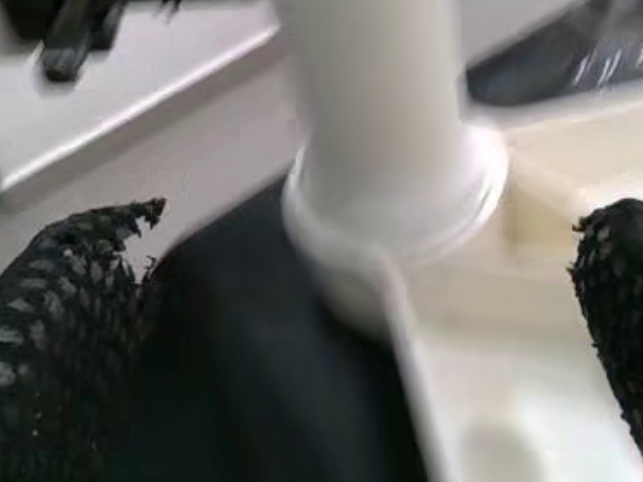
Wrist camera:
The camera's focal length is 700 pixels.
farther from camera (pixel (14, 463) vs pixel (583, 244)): pixel (583, 244)
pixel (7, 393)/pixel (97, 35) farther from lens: pixel (97, 35)
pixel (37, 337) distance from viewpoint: 0.068 m
